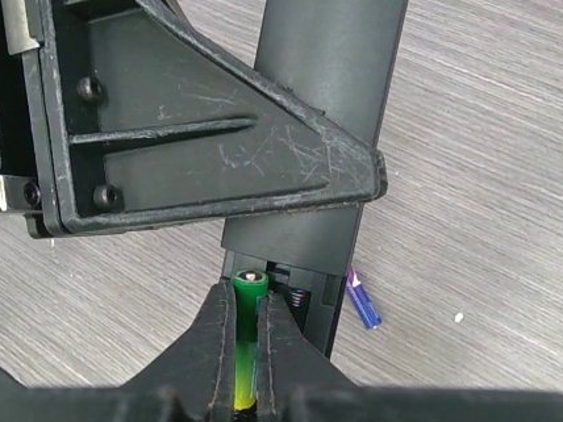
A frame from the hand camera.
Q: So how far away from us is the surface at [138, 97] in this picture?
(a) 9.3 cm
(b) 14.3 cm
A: b
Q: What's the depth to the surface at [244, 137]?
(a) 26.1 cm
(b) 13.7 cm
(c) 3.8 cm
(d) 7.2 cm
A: b
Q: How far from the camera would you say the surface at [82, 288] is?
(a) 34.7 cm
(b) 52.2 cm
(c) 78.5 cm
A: a
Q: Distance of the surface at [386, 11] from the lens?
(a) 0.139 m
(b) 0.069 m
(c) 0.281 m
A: a
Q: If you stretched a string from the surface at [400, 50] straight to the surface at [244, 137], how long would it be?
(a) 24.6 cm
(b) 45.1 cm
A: a
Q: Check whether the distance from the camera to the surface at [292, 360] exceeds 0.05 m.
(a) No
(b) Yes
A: b
